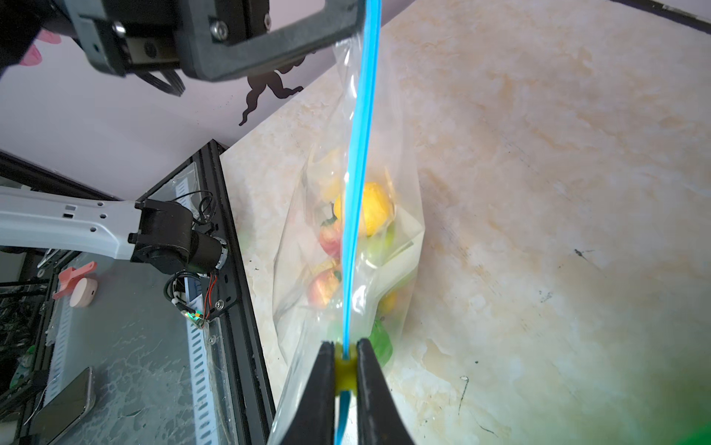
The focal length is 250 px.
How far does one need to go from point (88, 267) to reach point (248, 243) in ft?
1.434

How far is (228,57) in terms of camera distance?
4.51 inches

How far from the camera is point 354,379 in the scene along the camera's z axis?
8.3 centimetres

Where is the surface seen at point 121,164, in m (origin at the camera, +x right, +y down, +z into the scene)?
(-0.531, -0.101, 0.591)

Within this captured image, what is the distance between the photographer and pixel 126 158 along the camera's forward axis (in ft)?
1.921

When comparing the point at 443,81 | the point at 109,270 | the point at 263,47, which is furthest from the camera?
the point at 109,270

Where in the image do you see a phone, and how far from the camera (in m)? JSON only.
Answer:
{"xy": [64, 407], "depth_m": 0.455}

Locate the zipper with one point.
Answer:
[360, 153]

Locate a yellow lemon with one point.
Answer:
[370,207]

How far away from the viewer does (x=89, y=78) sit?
0.462 meters

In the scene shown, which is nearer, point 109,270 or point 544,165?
point 544,165

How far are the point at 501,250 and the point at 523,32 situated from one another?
0.349 meters

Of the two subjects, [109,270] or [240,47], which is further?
[109,270]

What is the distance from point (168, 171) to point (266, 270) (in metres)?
0.444

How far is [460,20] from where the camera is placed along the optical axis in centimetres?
47.0

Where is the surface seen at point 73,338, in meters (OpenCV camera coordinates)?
(-0.594, 0.261, 0.543)

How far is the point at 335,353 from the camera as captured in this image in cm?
9.3

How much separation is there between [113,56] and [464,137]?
391 millimetres

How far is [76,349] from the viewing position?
1.724 ft

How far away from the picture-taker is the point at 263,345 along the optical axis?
0.373 metres
